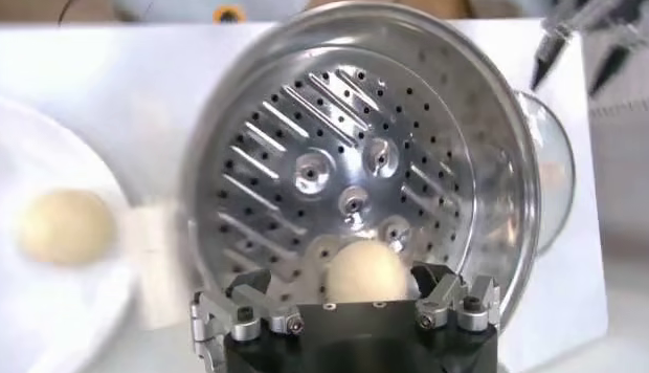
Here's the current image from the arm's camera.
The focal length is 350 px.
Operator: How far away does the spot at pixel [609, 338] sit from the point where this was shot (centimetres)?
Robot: 62.0 cm
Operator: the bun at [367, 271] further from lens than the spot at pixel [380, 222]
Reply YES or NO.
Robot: NO
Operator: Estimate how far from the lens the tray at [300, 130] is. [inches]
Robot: 12.2 in
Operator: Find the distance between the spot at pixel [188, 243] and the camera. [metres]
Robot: 0.237 m
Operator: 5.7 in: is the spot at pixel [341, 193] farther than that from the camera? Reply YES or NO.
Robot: YES
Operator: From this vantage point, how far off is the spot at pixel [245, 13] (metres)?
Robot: 0.976 m
